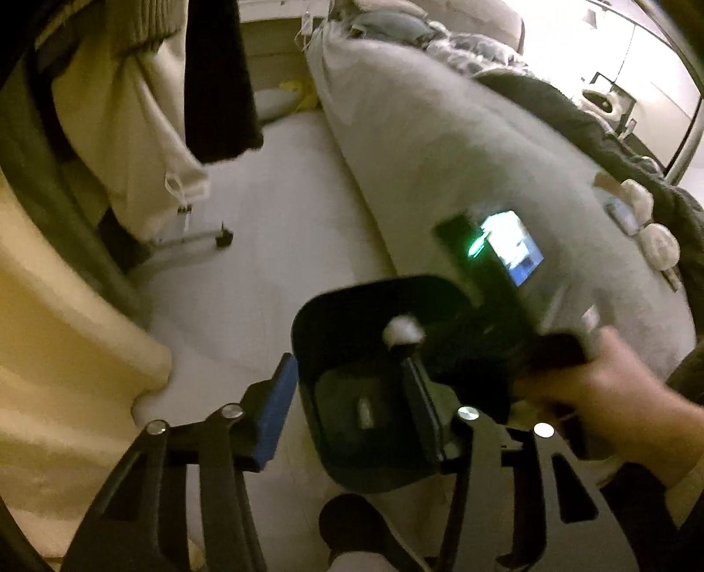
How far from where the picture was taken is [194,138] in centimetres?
36.2

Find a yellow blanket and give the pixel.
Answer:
[53,352]

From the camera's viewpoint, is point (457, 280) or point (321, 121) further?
point (321, 121)

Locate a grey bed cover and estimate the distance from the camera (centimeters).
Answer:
(484, 176), 30.1 centimeters

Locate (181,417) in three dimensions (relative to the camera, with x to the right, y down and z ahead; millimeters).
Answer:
(-355, 266, 443)

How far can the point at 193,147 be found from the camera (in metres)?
0.376

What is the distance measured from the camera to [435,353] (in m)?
0.175

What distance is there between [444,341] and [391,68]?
2.189 ft

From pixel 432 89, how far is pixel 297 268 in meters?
0.509

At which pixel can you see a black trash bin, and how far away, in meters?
(352,317), 0.361 meters

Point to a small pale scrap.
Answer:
(365, 412)

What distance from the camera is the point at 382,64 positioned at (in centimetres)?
52.5

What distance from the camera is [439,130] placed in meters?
0.370

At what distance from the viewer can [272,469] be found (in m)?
0.424

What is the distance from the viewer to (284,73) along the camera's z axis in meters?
1.177

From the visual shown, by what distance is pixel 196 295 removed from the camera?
1.917ft

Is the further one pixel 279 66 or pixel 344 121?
pixel 279 66

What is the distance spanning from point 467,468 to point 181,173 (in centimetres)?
42.2

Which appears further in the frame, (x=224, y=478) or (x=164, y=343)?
(x=164, y=343)

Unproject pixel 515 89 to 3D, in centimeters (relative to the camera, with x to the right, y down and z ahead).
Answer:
(38.7, -46.9, 40.3)

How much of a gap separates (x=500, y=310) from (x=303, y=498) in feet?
1.646
